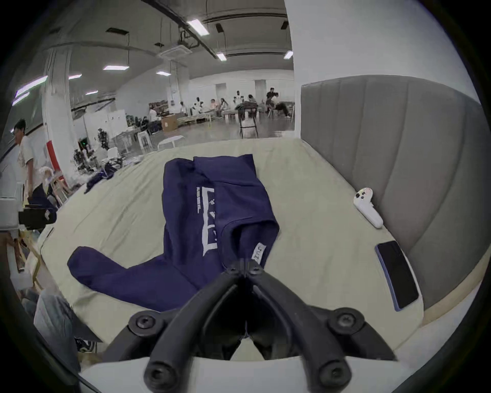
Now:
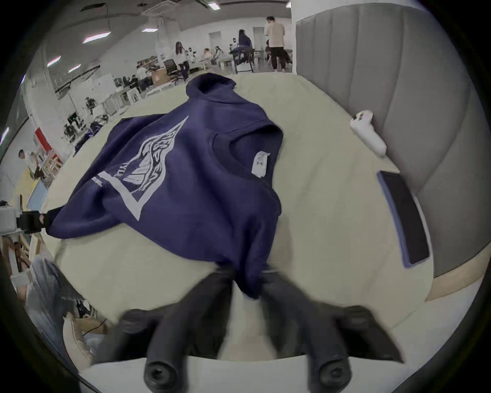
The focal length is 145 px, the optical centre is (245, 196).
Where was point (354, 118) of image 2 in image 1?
[357, 196]
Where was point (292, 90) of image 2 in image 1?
[301, 165]
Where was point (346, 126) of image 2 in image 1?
[350, 203]
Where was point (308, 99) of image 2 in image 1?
[316, 176]
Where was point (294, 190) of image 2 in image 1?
[314, 277]
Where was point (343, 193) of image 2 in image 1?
[349, 272]
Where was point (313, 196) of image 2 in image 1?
[328, 279]
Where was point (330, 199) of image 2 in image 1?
[340, 279]
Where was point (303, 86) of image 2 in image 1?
[310, 158]
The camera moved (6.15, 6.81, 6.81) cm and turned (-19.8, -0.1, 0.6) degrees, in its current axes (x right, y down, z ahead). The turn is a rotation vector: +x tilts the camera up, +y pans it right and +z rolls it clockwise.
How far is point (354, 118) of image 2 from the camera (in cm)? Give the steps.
In image 1: (357, 196)
Lens distortion: too large to triangulate
Estimated depth ≈ 25.2 cm
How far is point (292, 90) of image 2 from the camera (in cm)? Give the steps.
In image 1: (301, 165)
Lens distortion: too large to triangulate
Estimated depth ≈ 41.6 cm
